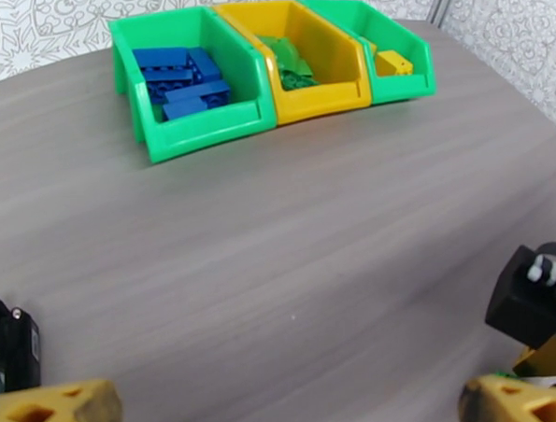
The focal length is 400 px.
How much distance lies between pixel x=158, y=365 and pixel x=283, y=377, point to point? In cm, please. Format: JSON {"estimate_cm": 8.2}
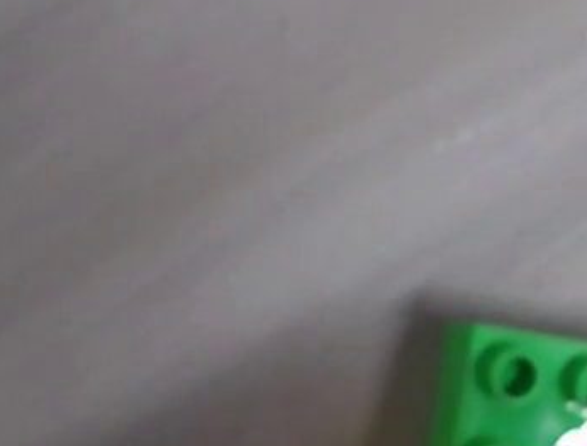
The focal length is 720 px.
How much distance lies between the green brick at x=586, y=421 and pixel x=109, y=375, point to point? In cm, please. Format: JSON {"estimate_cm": 8.9}
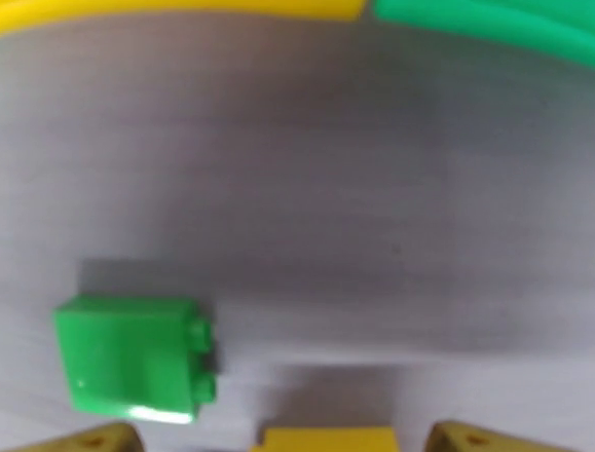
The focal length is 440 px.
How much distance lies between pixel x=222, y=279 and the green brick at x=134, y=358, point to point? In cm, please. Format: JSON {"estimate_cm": 3.2}
